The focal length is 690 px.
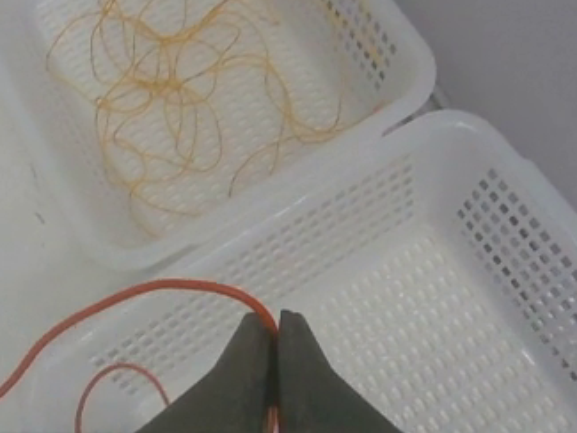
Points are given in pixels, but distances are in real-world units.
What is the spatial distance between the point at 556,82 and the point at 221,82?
0.866ft

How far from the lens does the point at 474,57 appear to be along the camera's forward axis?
0.535 metres

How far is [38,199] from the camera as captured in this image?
22.13 inches

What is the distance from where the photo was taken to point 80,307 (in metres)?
0.526

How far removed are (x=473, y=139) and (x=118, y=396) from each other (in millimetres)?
294

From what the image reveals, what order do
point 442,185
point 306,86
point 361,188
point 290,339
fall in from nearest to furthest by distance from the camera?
1. point 290,339
2. point 361,188
3. point 442,185
4. point 306,86

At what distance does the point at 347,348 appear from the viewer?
19.63 inches

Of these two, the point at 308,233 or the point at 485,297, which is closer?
the point at 308,233

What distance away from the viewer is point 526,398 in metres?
0.478

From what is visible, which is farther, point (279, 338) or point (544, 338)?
point (544, 338)

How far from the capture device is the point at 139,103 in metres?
0.579

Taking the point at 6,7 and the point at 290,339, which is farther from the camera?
the point at 6,7

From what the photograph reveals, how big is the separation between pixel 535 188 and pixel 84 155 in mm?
326

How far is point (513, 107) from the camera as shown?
20.22 inches

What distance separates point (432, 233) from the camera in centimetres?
52.6

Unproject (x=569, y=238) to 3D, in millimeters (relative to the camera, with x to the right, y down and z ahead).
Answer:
(168, 14, 418)

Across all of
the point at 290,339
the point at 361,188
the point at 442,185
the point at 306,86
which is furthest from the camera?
the point at 306,86

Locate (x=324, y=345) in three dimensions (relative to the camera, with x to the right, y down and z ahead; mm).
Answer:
(26, 94, 501)

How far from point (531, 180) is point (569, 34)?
0.089 meters

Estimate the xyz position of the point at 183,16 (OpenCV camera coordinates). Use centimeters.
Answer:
(-9.1, -17.3, 60.7)

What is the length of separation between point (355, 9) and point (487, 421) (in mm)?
308

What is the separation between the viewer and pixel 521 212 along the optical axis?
445mm

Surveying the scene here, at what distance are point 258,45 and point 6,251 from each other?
0.268 metres
